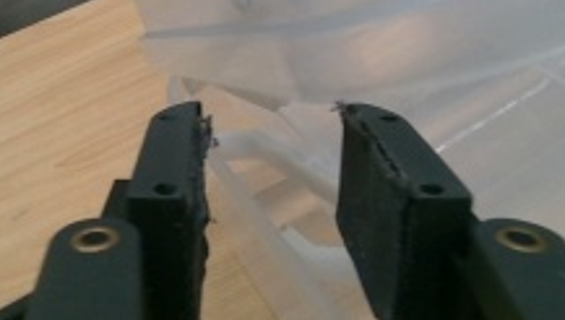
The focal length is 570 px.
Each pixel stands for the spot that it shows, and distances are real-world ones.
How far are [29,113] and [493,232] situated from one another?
366mm

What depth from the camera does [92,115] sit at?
0.368m

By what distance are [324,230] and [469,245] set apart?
21.5cm

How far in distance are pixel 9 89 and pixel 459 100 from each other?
12.21 inches

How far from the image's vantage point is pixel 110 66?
1.321 feet

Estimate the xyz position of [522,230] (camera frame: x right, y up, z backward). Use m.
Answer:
(0.029, -0.008, -0.074)

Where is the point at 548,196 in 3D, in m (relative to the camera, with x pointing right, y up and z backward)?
(0.124, -0.016, -0.284)

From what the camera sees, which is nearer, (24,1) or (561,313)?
(561,313)

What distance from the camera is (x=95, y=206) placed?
0.314 m

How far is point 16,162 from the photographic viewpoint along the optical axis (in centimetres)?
34.5

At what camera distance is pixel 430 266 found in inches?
3.11

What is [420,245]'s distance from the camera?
0.078 metres

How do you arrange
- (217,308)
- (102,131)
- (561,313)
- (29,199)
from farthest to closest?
(102,131) → (29,199) → (217,308) → (561,313)

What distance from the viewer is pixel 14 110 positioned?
0.381 meters

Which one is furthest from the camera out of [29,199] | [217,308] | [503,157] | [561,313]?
[29,199]

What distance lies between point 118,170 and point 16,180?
0.217 feet

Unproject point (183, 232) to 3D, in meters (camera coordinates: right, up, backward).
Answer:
(-0.014, -0.010, -0.079)

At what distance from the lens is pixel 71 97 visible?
383 millimetres

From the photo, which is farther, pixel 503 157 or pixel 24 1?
pixel 24 1

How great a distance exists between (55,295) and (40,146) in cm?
32.0

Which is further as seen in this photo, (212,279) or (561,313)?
(212,279)

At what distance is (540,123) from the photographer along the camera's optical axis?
0.311 metres
